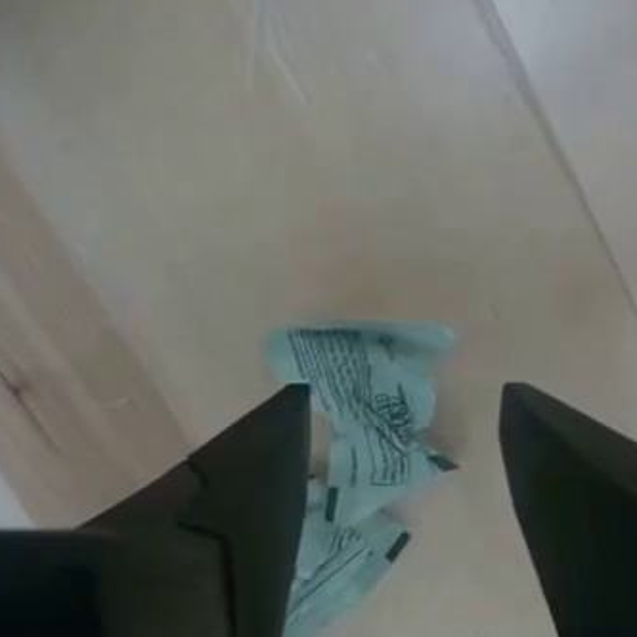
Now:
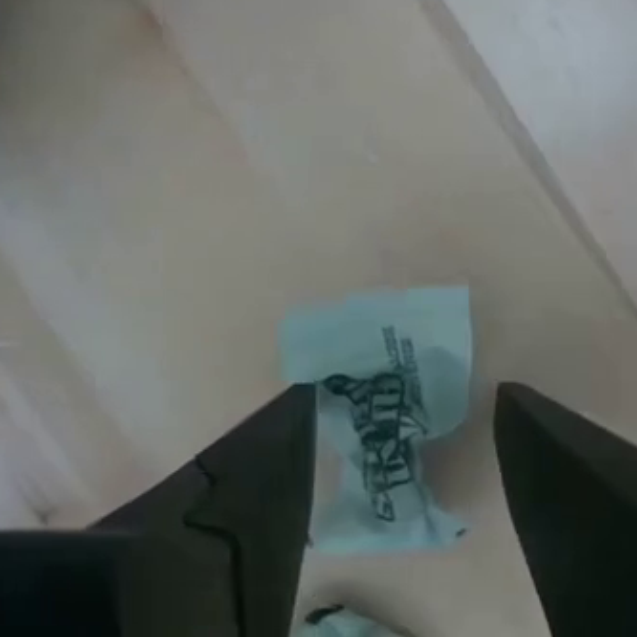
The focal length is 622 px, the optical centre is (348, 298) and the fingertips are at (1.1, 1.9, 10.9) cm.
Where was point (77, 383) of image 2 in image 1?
[60, 258]
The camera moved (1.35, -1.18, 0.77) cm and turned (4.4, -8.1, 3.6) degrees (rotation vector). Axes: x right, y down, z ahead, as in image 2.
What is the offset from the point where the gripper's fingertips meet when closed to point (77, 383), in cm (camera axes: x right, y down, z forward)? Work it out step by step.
In image 1: (60, 258)
Lens distortion: small
Corrected for the turn = (60, 258) rotated by (-4.4, 8.1, -3.6) degrees = (161, 321)
Disparity in x = 161 - 77 = 84 px
Pixels from centre = 161 - 348 = -187 px
Depth = (focal length * move right - pixels from centre * move ahead) / disparity = (622 * 1.35 - (-187) * 0.77) / 84 = (839.7 - (-143.99)) / 84 = 983.69 / 84 = 11.7 cm
Right of the camera = (x - centre x) * depth / focal length = (77 - 348) * 11.7 / 622 = -5.1 cm
Down from the camera = (y - centre y) * depth / focal length = (383 - 298) * 11.7 / 622 = 1.6 cm
Offset = (right, down, depth) - fingertips = (-5.1, 1.6, 11.7) - (1.1, 1.9, 10.9) = (-6.2, -0.3, 0.8) cm
Would closing now pinch that exact spot? no
